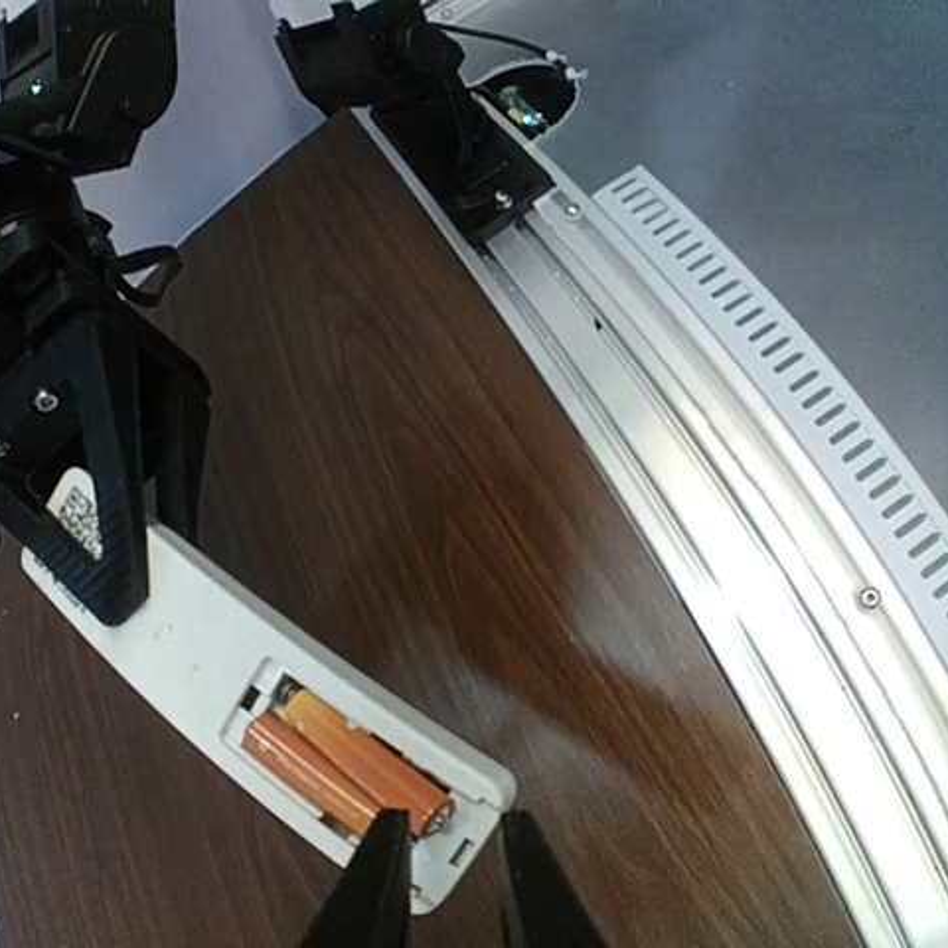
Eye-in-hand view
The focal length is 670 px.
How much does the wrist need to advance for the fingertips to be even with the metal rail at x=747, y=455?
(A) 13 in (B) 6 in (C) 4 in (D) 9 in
(D) 9 in
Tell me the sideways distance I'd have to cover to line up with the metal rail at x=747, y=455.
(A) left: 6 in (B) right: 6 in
(B) right: 6 in
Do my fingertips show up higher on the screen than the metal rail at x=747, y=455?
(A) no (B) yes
(A) no
